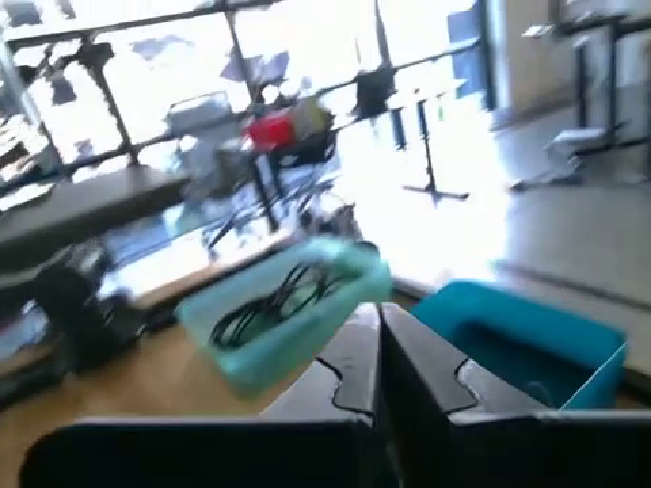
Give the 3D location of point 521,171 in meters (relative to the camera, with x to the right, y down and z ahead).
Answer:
(1.541, -0.570, 3.386)

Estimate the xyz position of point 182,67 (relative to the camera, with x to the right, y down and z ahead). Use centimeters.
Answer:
(-111.9, -138.8, 347.2)

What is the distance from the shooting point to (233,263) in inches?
33.74

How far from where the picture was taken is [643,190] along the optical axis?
2696mm

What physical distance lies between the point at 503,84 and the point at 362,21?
1.776 m

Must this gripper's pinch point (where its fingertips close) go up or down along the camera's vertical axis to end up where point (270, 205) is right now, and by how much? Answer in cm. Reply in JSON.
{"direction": "up", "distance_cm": 28.7}

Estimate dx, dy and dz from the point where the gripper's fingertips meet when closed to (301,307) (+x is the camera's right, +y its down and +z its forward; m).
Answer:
(-0.047, 0.069, 0.507)

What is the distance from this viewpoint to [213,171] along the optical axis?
343.9 cm

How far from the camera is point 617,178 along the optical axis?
9.583 feet

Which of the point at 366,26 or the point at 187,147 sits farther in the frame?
the point at 366,26

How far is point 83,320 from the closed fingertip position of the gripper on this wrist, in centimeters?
64.1

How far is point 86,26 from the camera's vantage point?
3.177 meters

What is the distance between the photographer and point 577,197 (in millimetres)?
2817

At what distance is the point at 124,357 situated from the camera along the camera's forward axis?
660 millimetres

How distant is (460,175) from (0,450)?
356.9 centimetres

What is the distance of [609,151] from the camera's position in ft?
10.437

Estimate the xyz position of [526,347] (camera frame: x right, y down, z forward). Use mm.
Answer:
(212, 109, 453)

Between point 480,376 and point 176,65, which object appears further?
point 176,65

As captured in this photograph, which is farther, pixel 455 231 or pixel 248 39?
pixel 248 39

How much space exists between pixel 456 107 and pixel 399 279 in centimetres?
467.5

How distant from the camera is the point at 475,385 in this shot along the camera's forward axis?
6.4 cm

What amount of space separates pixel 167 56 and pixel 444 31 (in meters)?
2.819

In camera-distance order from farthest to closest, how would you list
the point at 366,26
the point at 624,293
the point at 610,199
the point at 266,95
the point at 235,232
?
the point at 366,26 > the point at 235,232 > the point at 266,95 > the point at 610,199 > the point at 624,293

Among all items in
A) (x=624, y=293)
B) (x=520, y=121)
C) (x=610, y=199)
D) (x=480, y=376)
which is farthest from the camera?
(x=520, y=121)

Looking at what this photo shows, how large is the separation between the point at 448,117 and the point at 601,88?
177.1 centimetres

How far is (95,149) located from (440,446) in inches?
143.31

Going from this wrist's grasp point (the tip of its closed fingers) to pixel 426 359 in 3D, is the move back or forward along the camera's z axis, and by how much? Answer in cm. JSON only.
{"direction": "back", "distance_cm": 3.5}
